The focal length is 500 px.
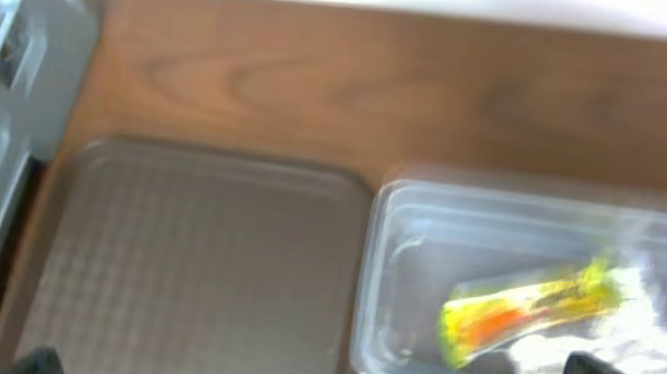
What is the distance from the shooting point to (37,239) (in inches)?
17.35

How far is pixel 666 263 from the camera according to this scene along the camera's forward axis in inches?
15.79

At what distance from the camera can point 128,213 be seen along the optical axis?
448 mm

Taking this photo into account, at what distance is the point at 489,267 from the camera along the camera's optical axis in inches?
16.31

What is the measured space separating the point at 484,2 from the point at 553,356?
31.1 cm

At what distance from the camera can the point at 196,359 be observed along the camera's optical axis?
1.313 feet

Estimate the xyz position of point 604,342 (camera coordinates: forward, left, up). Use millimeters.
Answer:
(364, -195, -113)

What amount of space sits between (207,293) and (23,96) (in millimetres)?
238

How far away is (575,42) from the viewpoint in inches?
18.93

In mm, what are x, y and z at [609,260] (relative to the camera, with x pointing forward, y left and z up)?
(401, -216, -59)

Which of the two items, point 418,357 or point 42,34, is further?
point 42,34

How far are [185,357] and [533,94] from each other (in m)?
0.383

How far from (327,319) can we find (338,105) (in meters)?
0.198

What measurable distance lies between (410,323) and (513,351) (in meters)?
0.079

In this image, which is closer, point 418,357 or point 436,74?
point 418,357

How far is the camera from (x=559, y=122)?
45.7cm

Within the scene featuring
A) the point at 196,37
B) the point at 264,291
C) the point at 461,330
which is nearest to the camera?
the point at 461,330

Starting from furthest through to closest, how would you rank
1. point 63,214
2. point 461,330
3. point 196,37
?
point 196,37, point 63,214, point 461,330

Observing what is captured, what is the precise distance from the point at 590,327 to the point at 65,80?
1.668 ft

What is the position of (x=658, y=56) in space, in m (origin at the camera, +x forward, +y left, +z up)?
(0.472, -0.293, 0.118)

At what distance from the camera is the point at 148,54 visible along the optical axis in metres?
0.508

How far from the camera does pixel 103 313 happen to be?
1.369ft
